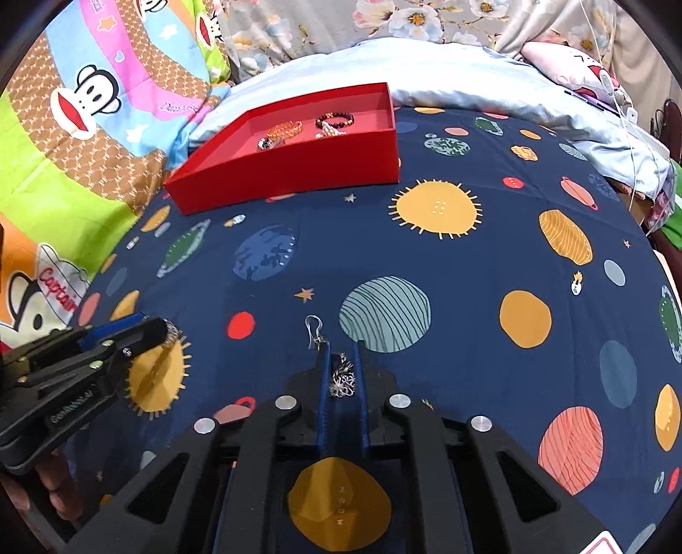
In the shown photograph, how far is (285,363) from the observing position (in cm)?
13.4

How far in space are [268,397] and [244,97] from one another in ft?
2.143

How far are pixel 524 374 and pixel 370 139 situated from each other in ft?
0.604

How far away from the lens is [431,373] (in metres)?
0.116

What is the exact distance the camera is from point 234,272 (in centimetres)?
18.3

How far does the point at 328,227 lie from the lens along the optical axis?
0.624 ft

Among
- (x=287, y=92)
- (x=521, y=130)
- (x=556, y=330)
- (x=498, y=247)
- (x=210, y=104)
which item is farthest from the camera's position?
(x=210, y=104)

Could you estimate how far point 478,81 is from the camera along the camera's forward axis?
0.348 m

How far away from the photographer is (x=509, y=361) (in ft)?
0.358

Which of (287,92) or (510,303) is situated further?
(287,92)

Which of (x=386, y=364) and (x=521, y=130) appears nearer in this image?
(x=386, y=364)

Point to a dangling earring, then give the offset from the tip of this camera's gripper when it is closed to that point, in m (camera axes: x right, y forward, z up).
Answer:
(339, 375), offset (-0.003, -0.004, -0.007)

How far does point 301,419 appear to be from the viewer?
7.5 cm

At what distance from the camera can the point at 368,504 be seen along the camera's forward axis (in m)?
0.085

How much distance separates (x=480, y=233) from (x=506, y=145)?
0.182 meters

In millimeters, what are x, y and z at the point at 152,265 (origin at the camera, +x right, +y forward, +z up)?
(-193, 218, 22)

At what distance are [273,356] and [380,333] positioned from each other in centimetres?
5.9

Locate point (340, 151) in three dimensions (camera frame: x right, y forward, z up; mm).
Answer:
(-2, 187, 106)
